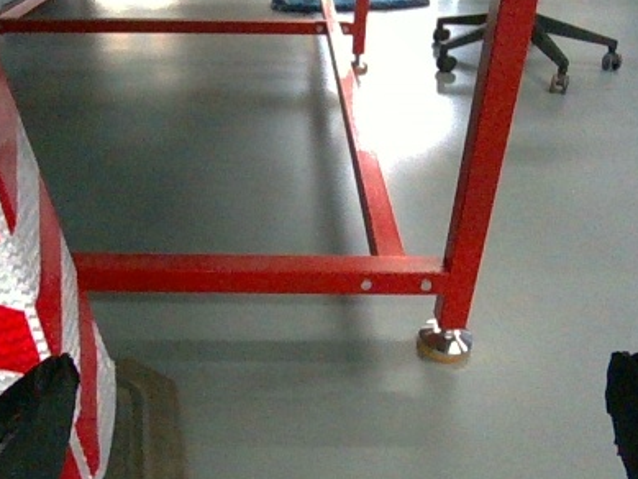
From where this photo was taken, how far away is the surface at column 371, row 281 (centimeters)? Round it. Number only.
87

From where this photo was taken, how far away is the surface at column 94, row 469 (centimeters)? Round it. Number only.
60

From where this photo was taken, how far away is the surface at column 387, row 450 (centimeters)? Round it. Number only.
80

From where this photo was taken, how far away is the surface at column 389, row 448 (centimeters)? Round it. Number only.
80

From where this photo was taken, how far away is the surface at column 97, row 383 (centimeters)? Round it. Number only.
65

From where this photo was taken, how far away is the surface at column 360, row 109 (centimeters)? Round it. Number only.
135

